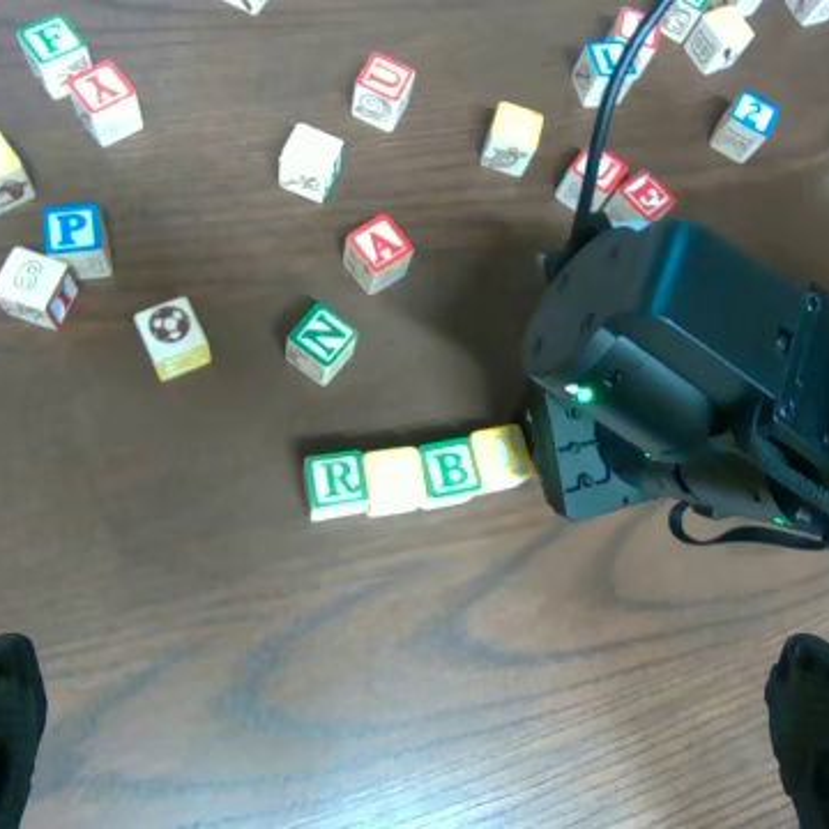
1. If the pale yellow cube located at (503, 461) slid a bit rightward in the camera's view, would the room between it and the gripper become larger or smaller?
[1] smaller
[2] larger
2
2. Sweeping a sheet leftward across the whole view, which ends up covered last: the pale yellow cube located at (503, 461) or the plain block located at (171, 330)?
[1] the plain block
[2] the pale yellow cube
1
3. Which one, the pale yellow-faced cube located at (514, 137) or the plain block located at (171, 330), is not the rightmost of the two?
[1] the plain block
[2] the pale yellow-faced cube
1
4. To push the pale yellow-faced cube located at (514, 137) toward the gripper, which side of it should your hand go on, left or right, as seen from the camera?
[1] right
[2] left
1
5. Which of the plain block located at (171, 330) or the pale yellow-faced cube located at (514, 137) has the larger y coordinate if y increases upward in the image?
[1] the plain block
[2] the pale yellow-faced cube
2
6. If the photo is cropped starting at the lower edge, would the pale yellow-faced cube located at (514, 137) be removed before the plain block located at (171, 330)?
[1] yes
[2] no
2
